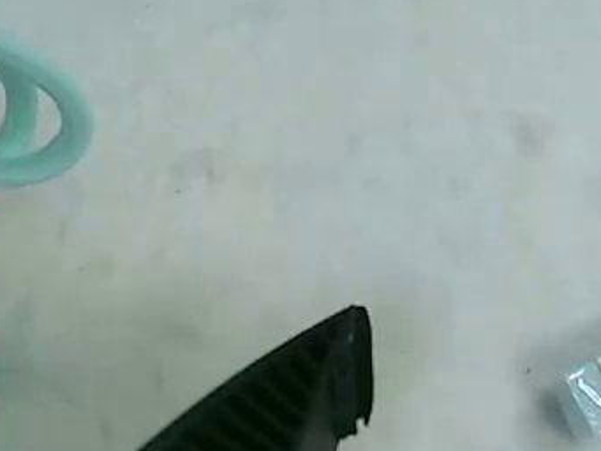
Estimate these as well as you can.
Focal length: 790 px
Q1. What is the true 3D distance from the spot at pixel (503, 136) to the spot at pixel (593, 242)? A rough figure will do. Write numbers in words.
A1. thirty-nine millimetres

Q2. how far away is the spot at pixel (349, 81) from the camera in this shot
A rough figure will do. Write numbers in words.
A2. two hundred twenty-seven millimetres

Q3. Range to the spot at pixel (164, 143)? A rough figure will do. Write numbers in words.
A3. two hundred twenty-five millimetres

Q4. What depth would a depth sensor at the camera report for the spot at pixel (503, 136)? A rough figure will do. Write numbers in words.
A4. two hundred sixteen millimetres

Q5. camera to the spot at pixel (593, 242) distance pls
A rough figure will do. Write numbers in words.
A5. two hundred two millimetres

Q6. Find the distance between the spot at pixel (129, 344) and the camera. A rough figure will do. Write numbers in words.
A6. two hundred four millimetres

